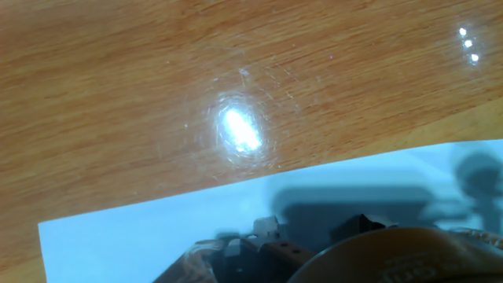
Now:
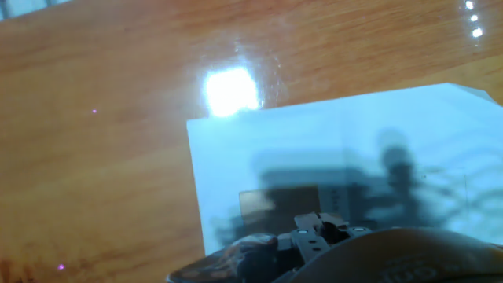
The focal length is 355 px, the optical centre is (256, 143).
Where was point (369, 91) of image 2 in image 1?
[329, 159]
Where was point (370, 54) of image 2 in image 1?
[325, 101]
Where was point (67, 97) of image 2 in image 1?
out of view
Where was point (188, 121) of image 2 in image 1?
[42, 224]
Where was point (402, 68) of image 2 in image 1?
[378, 120]
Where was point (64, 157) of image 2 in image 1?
out of view
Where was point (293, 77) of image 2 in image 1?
[207, 144]
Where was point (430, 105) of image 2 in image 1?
[428, 176]
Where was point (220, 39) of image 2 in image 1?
[90, 93]
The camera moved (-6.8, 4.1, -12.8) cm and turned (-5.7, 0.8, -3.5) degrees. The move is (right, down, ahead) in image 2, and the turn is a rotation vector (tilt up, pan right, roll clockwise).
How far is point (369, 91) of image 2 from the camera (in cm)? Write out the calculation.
Match in image 1: (329, 159)
Lens distortion: small
Without the rotation = (329, 159) rotated by (5.7, -0.8, 3.5) degrees = (324, 128)
Shift in x = 324 - 369 = -45 px
Pixels from centre = 324 - 256 = 68 px
Depth = (focal length × move right - pixels from centre × move ahead) / shift = (355 × (-6.8) - 68 × (-12.8)) / (-45) = (-2414 - (-870.4)) / (-45) = -1543.6 / (-45) = 34.3 cm
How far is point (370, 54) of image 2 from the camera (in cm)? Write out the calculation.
Match in image 1: (325, 101)
Lens distortion: small
Without the rotation = (325, 101) rotated by (5.7, -0.8, 3.5) degrees = (325, 69)
Shift in x = 325 - 370 = -45 px
Pixels from centre = 325 - 256 = 69 px
Depth = (focal length × move right - pixels from centre × move ahead) / shift = (355 × (-6.8) - 69 × (-12.8)) / (-45) = (-2414 - (-883.2)) / (-45) = -1530.8 / (-45) = 34.0 cm
